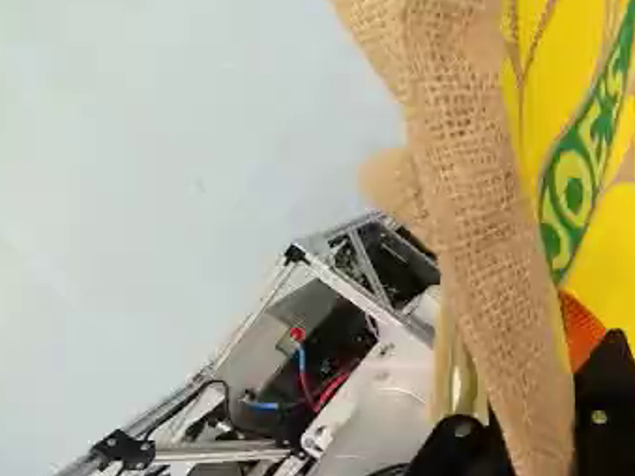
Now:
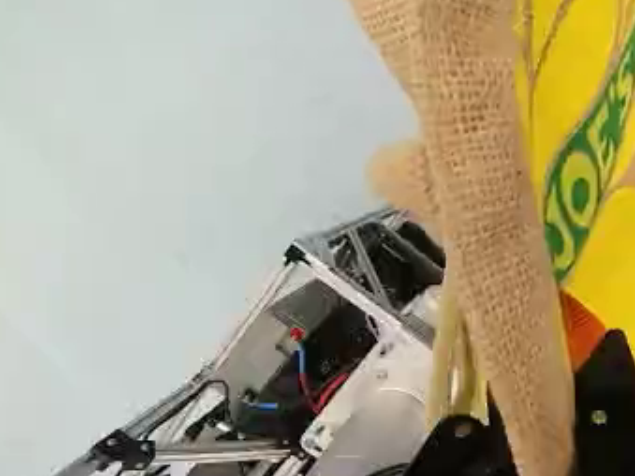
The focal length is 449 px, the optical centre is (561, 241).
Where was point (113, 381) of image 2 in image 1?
[121, 314]
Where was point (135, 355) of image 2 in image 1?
[146, 286]
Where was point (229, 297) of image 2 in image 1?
[246, 225]
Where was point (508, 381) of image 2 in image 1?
moved
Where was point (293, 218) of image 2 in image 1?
[315, 141]
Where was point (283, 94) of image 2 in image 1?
[309, 9]
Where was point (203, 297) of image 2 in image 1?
[219, 224]
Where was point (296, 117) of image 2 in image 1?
[322, 33]
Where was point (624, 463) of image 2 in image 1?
on the gripper
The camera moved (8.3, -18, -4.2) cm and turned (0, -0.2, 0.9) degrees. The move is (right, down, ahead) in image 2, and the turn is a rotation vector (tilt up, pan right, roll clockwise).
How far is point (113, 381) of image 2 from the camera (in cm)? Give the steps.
In image 1: (121, 314)
Lens distortion: too large to triangulate
Estimated depth ≈ 123.6 cm
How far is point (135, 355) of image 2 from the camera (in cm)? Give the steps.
In image 1: (146, 286)
Lens distortion: too large to triangulate
Estimated depth ≈ 122.2 cm
